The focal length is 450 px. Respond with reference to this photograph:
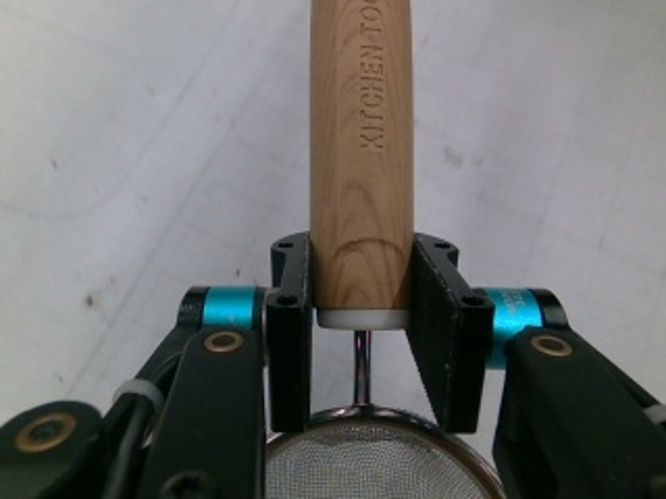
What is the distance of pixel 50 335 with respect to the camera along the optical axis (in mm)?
152

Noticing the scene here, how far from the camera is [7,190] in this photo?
16.7cm

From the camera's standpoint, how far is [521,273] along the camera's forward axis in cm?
16.9

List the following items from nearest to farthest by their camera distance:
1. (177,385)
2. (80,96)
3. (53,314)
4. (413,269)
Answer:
(177,385) → (413,269) → (53,314) → (80,96)

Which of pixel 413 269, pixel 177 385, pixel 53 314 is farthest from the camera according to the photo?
pixel 53 314

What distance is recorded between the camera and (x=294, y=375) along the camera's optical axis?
7.3cm

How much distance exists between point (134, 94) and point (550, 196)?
172 mm

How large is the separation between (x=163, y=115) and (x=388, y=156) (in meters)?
0.132

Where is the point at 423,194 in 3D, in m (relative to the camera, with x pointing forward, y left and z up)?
(0.176, -0.035, 0.021)

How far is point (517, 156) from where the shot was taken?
0.184m

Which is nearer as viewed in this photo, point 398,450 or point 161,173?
point 398,450

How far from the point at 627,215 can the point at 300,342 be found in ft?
0.537

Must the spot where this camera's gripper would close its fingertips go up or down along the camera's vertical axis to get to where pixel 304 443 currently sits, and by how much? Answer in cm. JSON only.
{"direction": "down", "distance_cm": 3.2}

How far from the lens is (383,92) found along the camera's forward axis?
82mm

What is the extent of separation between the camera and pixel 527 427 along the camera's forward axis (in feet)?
0.214

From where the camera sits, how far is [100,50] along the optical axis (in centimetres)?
18.8

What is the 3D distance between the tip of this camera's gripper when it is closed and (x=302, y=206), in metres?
0.065

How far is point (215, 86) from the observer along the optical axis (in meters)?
0.186

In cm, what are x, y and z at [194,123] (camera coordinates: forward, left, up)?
(18.0, 5.6, 5.1)

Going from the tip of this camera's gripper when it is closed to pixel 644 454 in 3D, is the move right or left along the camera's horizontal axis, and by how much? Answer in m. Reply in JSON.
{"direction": "right", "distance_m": 0.028}

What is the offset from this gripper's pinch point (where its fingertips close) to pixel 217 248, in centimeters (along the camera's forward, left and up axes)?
(5.1, 4.8, 0.8)

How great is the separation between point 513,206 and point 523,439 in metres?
0.127

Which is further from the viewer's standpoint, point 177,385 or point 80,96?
point 80,96

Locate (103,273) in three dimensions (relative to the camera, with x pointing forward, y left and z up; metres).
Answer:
(0.159, 0.083, -0.009)

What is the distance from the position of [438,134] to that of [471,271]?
5.8 cm

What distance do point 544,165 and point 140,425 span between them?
17.5 cm

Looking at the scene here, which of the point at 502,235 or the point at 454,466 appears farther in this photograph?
the point at 502,235
